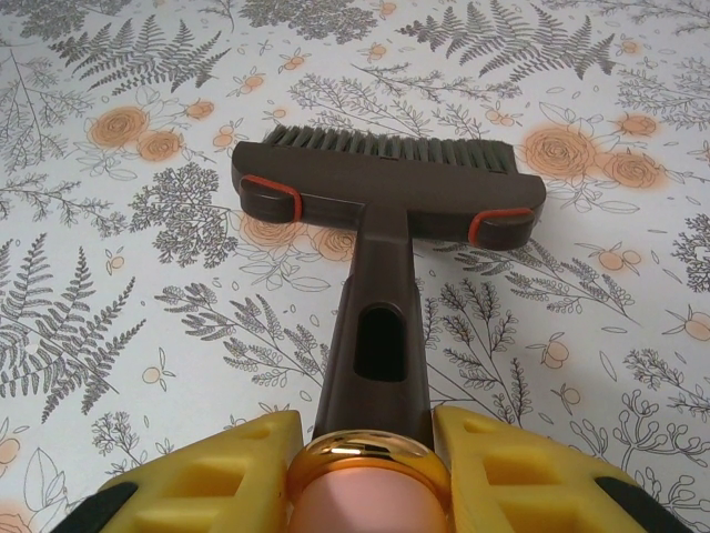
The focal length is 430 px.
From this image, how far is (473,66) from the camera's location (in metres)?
0.306

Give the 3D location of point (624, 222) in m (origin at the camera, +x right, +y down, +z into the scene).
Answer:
(0.143, -0.023, 0.230)

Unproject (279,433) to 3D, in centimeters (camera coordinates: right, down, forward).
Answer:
(-1.5, 3.1, 8.0)

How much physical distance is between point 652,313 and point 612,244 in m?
0.040

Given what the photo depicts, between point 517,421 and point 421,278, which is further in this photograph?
point 421,278

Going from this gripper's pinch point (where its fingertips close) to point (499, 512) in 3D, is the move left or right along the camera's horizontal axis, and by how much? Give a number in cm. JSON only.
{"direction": "right", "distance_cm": 1.7}

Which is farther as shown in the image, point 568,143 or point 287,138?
point 568,143

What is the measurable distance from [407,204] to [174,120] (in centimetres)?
21.1

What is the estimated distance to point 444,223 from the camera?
170mm

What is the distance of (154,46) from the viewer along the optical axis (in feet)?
1.138

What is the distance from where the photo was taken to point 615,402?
18.4 cm

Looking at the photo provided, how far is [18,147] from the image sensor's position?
0.969 feet

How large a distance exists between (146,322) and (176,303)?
0.67 inches

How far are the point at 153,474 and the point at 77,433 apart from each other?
163 millimetres

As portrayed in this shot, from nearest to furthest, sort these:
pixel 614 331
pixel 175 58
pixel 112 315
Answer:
1. pixel 614 331
2. pixel 112 315
3. pixel 175 58

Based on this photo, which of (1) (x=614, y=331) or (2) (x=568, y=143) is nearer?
(1) (x=614, y=331)

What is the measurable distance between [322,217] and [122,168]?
17.8cm

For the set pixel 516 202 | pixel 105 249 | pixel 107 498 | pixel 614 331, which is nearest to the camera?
pixel 107 498

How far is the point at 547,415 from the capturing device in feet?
0.602

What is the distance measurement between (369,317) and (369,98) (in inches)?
8.89

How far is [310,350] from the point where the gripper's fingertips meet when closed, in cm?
11.6

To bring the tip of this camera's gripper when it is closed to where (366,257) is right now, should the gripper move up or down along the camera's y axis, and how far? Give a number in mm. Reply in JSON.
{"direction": "up", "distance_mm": 38}

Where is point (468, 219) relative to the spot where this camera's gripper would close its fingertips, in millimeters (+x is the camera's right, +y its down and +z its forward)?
(42, -54, 76)

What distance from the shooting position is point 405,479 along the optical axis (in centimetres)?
7.1

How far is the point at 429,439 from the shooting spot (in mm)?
83

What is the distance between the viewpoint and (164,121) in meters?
0.298

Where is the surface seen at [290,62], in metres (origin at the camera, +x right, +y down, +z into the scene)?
(-0.051, -0.152, 0.322)
